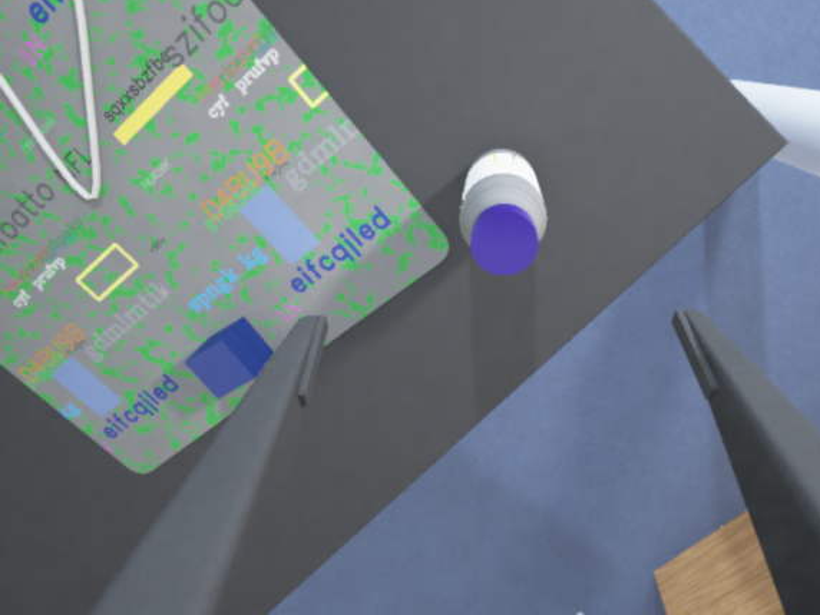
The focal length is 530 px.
> To center the gripper on the block, go left or right?
Left
> How much distance separates the camera from the block?
0.361 metres
> Which way should I jog the tool to line it up with the spot at pixel x=238, y=92, left or right?
Left
> Advance the TCP 0.055 metres along its approach direction: would it remain short of the bottle? True or false?
True
> Which way should I jog the tool to line it up with the spot at pixel x=248, y=300, left or right?
Left
